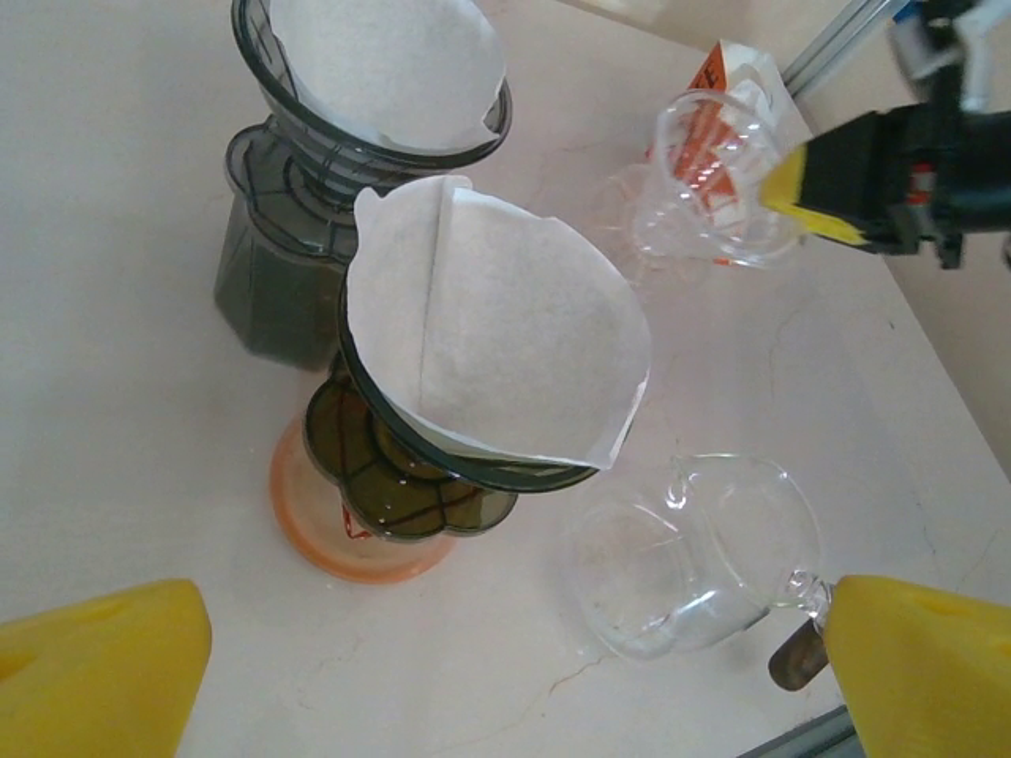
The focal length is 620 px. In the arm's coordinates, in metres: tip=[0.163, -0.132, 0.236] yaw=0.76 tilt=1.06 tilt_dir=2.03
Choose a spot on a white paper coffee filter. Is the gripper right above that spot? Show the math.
White paper coffee filter: pixel (405, 75)
Spot straight below the gripper: (275, 701)
Offset right in the image ≈ -0.017 m (as if seen from straight overhead; perspective puts the point's pixel right of the landing spot)
Offset up in the image ≈ 0.191 m
Image right, in the arm's axes = (cos(yaw), sin(yaw)) = (cos(0.76), sin(0.76)) = (0.725, 0.689)
Image up, in the arm's axes = (-sin(yaw), cos(yaw)) = (-0.689, 0.725)
Move = offset right · image right + offset up · image up = -0.017 · (0.725, 0.689) + 0.191 · (-0.689, 0.725) = (-0.144, 0.127) m
Goal = tip + move = (0.163, -0.132) + (-0.144, 0.127) = (0.019, -0.005) m
Length of the move = √((-0.144)² + 0.127²) = 0.192 m
Lined up (within 0.02 m)? 0.192 ≥ 0.02, so no
